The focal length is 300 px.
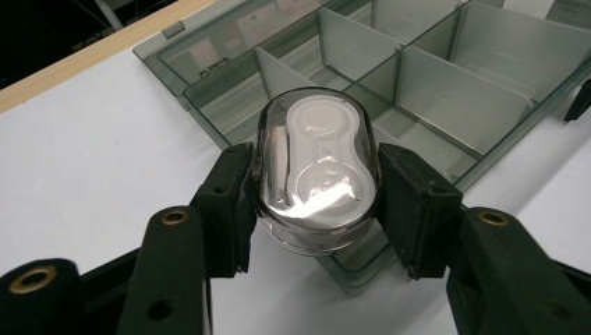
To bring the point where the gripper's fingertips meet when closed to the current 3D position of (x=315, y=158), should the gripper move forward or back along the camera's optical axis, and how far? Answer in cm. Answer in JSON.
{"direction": "back", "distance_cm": 2.4}

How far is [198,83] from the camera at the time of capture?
0.543 feet

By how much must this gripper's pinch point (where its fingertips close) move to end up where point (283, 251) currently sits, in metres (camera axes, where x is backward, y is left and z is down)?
(-0.029, 0.015, 0.032)

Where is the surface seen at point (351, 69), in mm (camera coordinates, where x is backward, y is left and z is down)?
(-192, -36, -63)

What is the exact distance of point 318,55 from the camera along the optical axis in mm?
205

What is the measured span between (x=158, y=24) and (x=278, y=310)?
0.336 metres

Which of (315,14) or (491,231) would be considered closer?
(491,231)

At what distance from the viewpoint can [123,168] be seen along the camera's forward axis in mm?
195

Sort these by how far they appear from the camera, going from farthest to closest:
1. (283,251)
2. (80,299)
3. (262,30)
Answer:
1. (262,30)
2. (283,251)
3. (80,299)

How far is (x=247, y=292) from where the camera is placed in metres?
0.135

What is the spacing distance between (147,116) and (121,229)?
0.091m

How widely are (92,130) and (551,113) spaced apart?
0.960 ft

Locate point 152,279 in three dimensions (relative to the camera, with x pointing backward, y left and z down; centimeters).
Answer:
(-5.2, 2.5, 2.0)

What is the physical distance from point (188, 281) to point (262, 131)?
0.178 ft

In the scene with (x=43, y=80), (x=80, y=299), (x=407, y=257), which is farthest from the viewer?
(x=43, y=80)

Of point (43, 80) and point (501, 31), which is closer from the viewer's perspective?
point (501, 31)

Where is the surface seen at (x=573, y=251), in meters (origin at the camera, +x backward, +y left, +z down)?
(-0.121, -0.112, 0.034)

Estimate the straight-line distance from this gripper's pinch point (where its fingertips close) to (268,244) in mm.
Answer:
49

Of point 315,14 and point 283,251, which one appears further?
point 315,14

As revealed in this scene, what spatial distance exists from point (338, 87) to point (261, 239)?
109 millimetres

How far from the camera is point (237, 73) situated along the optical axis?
0.176 metres

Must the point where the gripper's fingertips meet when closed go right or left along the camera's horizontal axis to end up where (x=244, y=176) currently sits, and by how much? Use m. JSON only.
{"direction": "left", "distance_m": 0.024}

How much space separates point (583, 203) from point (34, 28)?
149.9cm

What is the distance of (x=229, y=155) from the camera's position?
0.096 meters

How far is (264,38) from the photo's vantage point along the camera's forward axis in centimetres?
25.0

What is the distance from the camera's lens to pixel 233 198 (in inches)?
2.91

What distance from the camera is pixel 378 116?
17.6 cm
